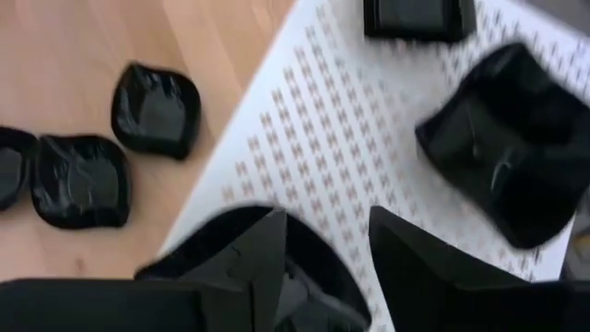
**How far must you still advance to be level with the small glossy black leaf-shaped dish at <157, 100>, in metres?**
0.202 m

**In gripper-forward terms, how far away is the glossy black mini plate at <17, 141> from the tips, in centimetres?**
16.5 cm

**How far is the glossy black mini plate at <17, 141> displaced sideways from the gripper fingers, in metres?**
left: 0.267 m

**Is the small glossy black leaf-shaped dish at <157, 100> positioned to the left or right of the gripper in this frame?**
left

